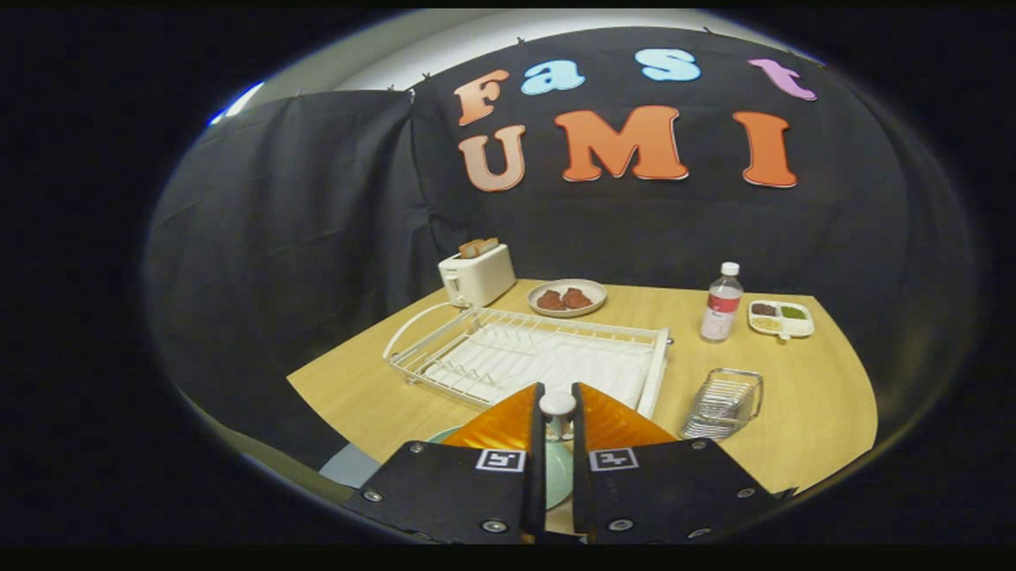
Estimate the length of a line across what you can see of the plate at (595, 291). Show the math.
Real span ≈ 20.1 cm
Edges: (528, 298), (606, 298)
Span in pixels = 606 − 528 = 78 px
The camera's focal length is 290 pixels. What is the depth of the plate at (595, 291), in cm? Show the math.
Depth = focal length × real span ÷ span in pixels = 290 × 20.1 ÷ 78 = 74.7 cm
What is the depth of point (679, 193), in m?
0.688
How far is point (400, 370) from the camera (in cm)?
45.8
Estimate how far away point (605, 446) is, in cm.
8.5
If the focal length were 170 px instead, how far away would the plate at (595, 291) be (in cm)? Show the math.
Depth = focal length × real span ÷ span in pixels = 170 × 20.1 ÷ 78 = 43.8 cm
